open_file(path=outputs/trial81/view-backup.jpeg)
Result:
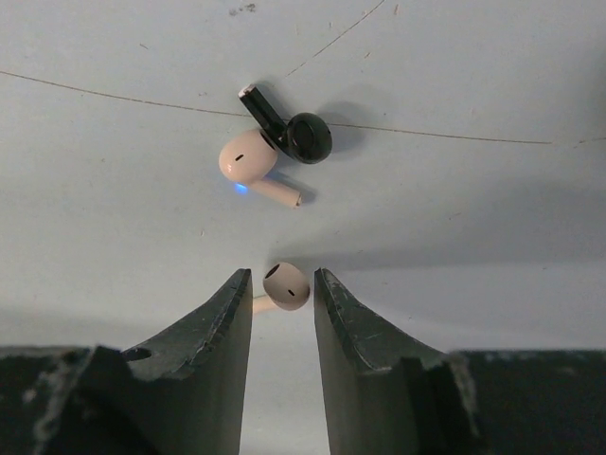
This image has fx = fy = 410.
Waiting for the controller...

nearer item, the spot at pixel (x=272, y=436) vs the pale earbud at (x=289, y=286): The pale earbud at (x=289, y=286).
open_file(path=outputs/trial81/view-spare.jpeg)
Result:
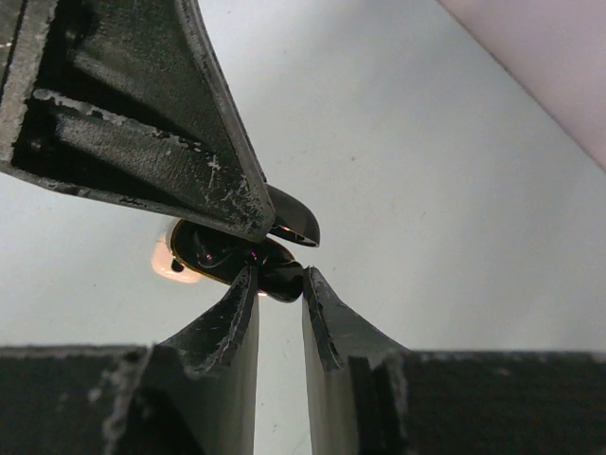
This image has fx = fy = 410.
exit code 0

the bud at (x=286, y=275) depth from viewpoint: 5.2 inches.
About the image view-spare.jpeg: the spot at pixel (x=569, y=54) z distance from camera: 18.9 inches.
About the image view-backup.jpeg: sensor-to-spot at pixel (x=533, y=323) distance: 6.7 inches.
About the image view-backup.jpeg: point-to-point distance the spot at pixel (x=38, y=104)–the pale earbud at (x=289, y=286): 4.0 inches.
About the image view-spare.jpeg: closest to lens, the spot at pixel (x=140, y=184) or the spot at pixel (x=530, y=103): The spot at pixel (x=140, y=184).
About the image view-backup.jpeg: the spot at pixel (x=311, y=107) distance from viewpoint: 5.0 inches.
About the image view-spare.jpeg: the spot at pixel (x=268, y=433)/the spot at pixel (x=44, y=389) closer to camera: The spot at pixel (x=44, y=389).
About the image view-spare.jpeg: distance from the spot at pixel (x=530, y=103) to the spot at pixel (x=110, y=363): 24.8 inches.
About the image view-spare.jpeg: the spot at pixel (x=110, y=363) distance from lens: 1.3 inches.
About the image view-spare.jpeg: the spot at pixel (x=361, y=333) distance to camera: 3.4 inches.
